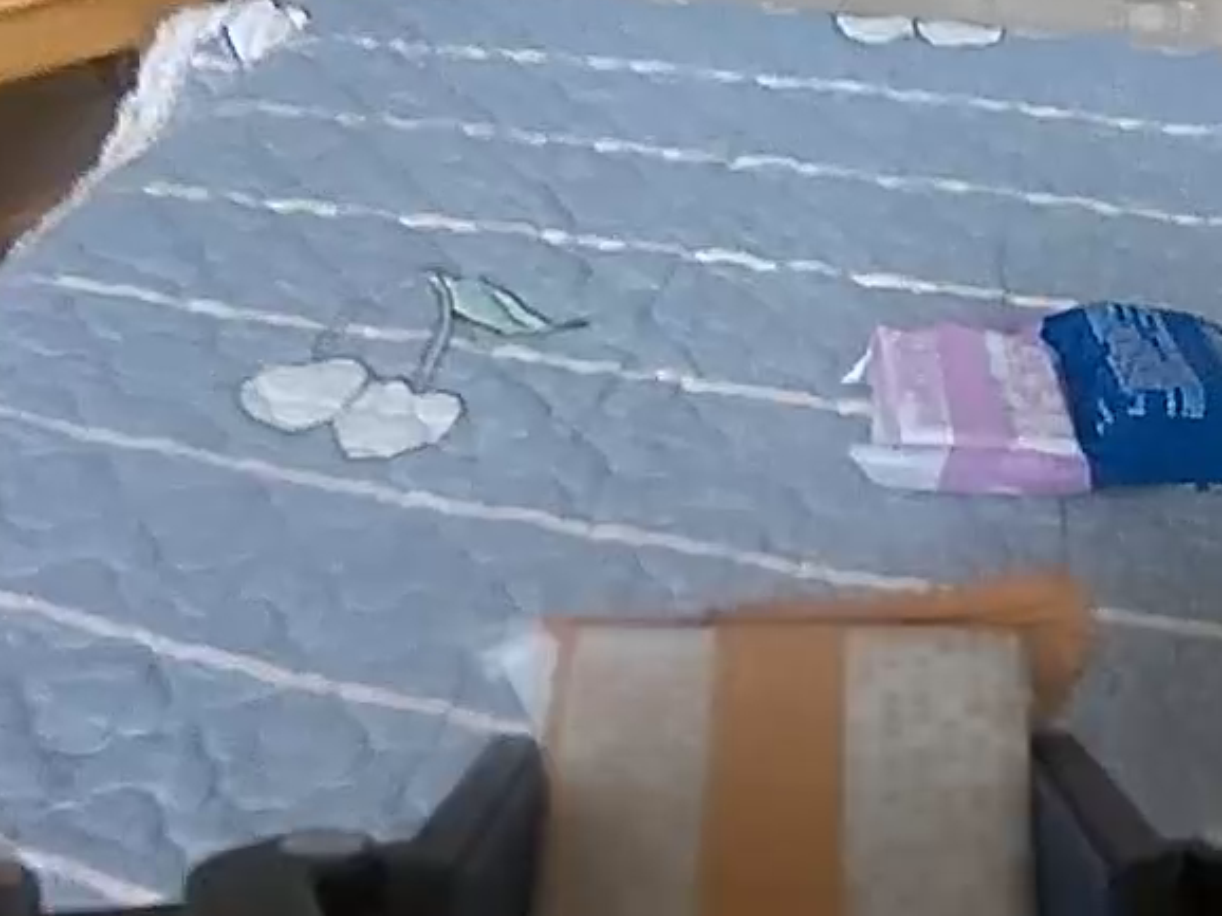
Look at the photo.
If a strip of tape covers one side edge of the picture far enough to hide the purple packet at pixel (971, 415) but not the blue packet at pixel (1172, 394), which edge is it on: left or right? -> left
If this photo were mirrored horizontally, which would appear on the left, the blue packet at pixel (1172, 394) or the purple packet at pixel (971, 415)? -> the blue packet
